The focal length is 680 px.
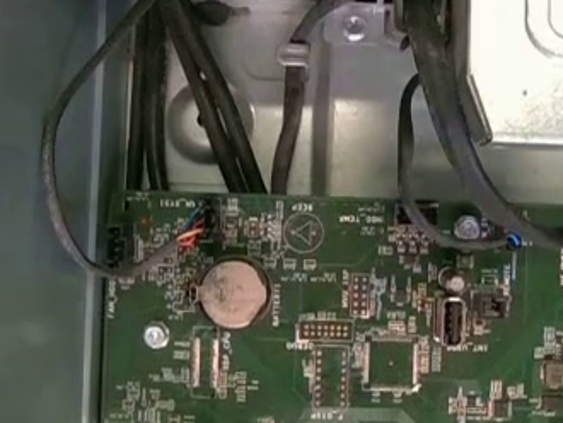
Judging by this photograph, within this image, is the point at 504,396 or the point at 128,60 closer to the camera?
the point at 504,396

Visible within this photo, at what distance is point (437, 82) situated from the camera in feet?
0.443

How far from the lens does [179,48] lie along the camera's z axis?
22.0 cm

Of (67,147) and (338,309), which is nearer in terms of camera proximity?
(67,147)

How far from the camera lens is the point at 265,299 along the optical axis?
203mm

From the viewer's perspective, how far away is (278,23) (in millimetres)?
227

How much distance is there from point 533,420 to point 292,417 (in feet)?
0.244

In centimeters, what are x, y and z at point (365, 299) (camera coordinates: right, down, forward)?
(2.6, 2.7, 20.7)

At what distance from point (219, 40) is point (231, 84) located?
1.6 cm

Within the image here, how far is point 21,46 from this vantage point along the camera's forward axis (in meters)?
0.162

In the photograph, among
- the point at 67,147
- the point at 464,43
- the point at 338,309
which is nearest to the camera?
the point at 464,43

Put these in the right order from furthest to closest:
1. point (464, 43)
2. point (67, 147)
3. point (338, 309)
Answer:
point (338, 309) > point (67, 147) > point (464, 43)

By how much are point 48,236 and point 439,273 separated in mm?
111

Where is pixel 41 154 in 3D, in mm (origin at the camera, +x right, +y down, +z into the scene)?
(-59, -14, 173)

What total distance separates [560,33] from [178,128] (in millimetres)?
136

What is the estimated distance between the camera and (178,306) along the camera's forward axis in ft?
0.697

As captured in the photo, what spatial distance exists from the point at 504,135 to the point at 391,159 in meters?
0.096

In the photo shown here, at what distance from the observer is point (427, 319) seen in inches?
8.11

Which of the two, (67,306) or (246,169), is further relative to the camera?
(246,169)

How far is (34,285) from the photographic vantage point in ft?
0.568

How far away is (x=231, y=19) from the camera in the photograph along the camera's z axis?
0.752ft

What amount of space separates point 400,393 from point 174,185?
99mm

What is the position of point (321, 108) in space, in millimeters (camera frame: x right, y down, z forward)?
(14, -34, 224)
